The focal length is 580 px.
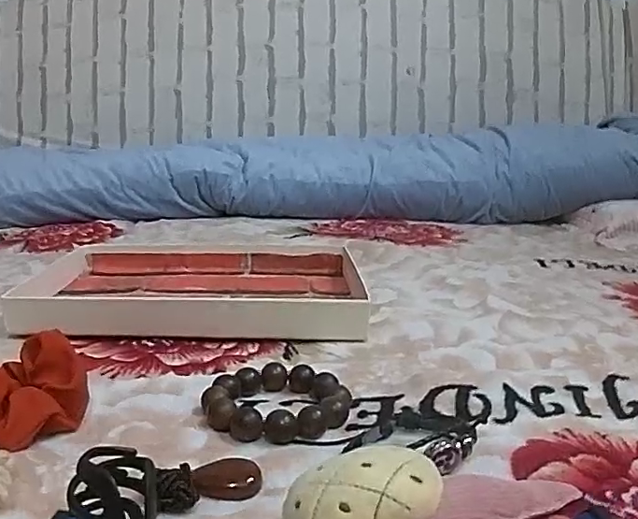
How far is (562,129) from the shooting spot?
1.13m

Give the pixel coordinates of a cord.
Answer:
[227, 477]

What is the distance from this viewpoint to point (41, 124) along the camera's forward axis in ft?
4.85

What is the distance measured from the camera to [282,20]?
1443 mm

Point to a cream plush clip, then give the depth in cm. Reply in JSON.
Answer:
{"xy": [362, 505], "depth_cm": 18.5}

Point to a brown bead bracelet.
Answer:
[276, 404]

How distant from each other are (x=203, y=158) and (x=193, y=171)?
4.5cm

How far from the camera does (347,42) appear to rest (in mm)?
1460

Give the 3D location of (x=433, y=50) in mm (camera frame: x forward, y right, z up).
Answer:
(1465, 303, 571)

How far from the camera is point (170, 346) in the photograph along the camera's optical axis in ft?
1.51

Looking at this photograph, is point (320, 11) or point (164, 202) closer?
point (164, 202)

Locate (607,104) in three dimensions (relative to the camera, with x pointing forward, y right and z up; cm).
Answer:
(149.2, 82.9, 47.7)

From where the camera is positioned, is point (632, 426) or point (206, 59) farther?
point (206, 59)

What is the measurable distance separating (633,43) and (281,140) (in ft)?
3.50

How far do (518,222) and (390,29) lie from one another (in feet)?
2.21

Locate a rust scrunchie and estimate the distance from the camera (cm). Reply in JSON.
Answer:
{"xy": [21, 397], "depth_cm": 29.1}

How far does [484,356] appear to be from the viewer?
43.1 centimetres

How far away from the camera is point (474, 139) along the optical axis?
1.18 metres

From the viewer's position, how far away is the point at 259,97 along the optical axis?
4.877ft

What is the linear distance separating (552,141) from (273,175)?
0.57 meters

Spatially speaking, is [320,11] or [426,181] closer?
[426,181]
